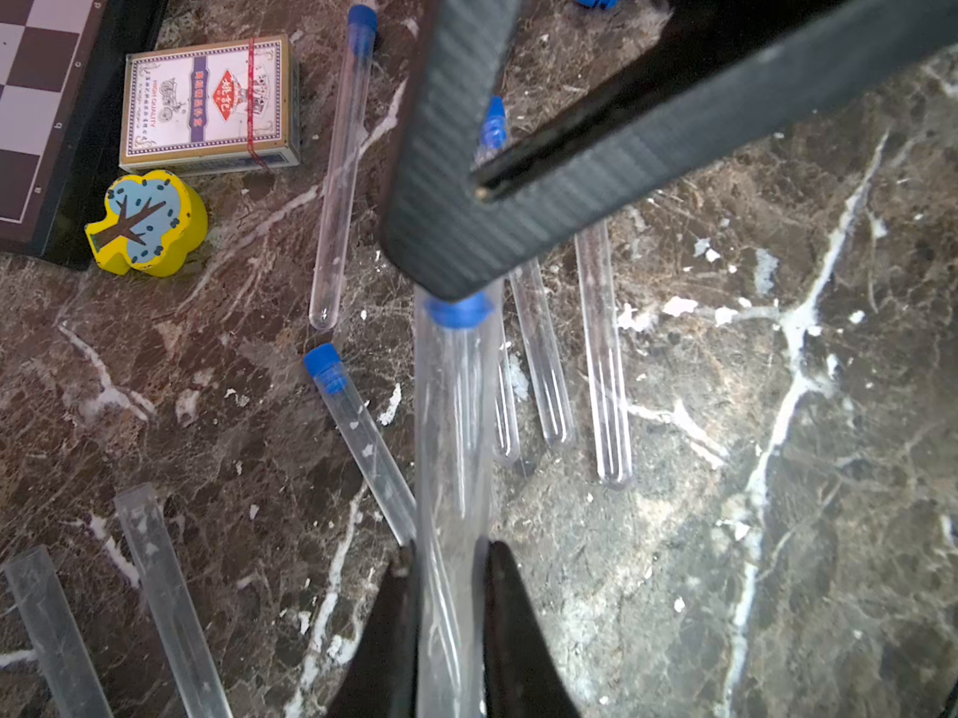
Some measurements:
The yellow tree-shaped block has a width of 5.1 cm.
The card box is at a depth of 22.3 cm.
